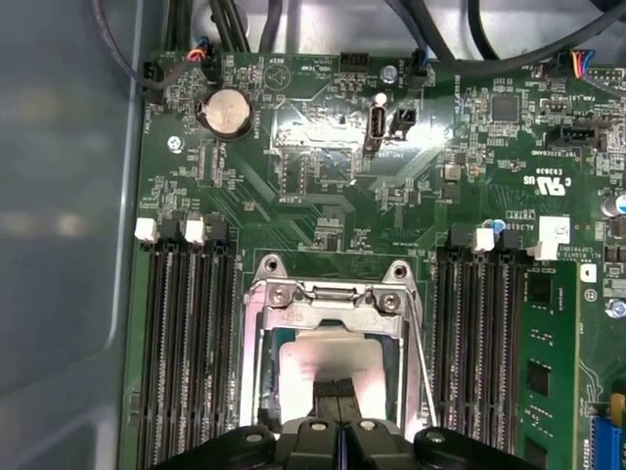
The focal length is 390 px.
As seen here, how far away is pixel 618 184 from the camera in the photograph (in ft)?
0.549

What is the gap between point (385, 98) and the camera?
0.159 m

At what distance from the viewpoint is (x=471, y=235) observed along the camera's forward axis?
6.03 inches

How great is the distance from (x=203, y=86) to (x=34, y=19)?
7.1cm

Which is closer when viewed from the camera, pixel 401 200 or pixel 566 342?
pixel 566 342

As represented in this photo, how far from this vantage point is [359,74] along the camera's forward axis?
0.174 meters

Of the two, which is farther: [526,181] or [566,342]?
[526,181]

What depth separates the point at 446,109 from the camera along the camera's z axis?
17.2 centimetres

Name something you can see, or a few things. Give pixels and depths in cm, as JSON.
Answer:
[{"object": "silver cpu cover", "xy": [332, 294], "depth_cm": 16.3}]

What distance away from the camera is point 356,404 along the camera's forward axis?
0.133m

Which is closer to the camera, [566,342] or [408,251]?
[566,342]

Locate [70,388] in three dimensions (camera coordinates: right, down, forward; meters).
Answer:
(-0.086, 0.054, 0.138)

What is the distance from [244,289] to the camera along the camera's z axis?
0.555ft

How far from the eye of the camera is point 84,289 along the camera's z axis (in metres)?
0.144

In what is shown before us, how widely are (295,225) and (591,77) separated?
14.6cm

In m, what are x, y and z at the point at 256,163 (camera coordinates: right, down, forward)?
(-0.024, -0.034, 0.173)

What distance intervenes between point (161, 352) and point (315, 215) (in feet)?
0.294

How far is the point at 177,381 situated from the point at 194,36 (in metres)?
0.166
